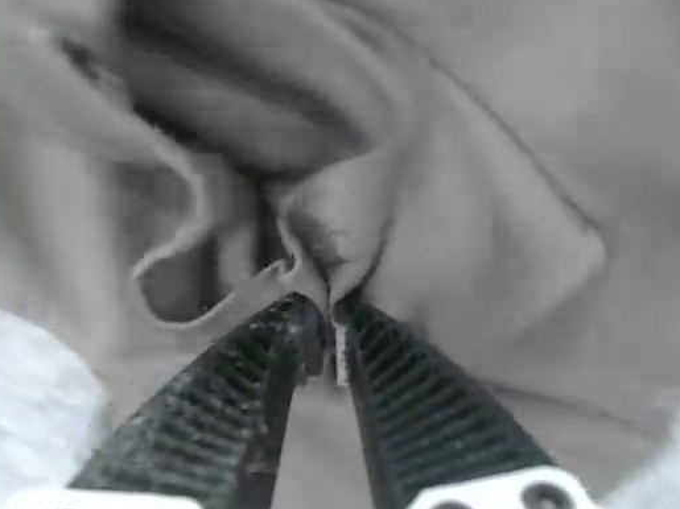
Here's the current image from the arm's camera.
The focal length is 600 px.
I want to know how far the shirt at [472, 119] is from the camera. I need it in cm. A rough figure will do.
approximately 13 cm
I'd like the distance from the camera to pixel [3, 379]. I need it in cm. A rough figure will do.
approximately 14 cm
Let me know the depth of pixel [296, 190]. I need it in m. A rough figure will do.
approximately 0.13 m
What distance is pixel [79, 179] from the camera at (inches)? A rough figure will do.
approximately 5 in
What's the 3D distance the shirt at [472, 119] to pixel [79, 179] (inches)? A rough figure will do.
approximately 3 in
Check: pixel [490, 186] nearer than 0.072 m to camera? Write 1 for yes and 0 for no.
0
